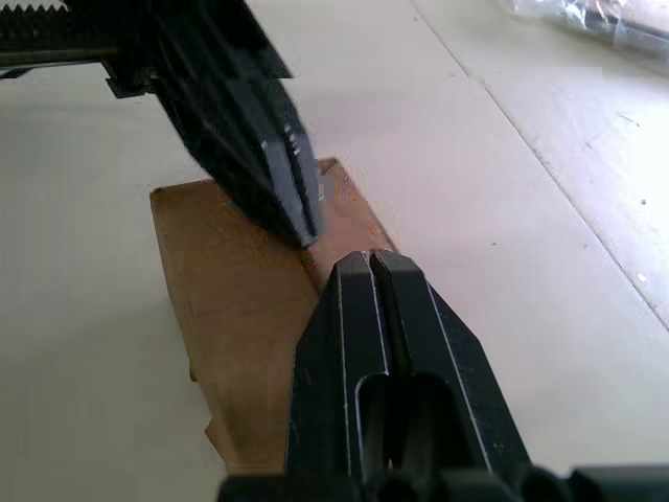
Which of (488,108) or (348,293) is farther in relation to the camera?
(488,108)

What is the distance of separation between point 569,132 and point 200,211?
0.865ft

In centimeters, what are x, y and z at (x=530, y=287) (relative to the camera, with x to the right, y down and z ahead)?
(9.6, 2.0, 19.9)

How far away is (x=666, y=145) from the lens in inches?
10.91

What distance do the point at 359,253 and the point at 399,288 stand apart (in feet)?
0.109

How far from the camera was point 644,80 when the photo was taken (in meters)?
0.329

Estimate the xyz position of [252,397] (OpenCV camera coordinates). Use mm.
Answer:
(-19, 35, 93)

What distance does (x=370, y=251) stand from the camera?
4.58 inches

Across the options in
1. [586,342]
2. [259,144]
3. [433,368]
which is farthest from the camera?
[586,342]

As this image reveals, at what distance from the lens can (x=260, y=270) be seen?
111 mm

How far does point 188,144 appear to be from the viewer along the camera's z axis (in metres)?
0.115

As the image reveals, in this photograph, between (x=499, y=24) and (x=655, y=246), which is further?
(x=499, y=24)

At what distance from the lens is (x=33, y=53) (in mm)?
100

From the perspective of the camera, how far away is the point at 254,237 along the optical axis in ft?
0.385

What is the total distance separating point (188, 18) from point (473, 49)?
290mm

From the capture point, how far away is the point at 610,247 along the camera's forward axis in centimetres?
21.9

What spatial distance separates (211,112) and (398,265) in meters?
0.063

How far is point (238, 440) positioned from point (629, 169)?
0.937 feet

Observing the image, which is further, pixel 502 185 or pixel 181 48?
pixel 502 185

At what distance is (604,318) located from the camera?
0.631 ft

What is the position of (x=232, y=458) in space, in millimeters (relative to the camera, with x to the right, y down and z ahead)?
(-22, 46, 88)

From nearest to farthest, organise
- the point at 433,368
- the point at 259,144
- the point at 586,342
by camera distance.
the point at 433,368 < the point at 259,144 < the point at 586,342
